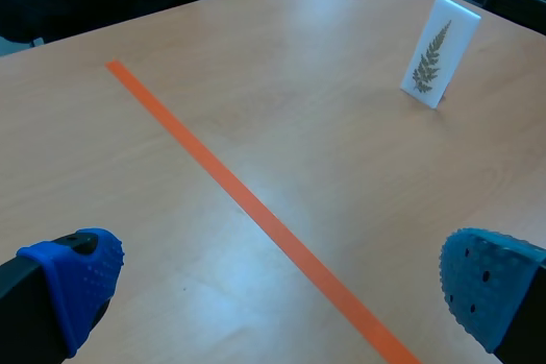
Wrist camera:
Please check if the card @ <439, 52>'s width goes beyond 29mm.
Yes

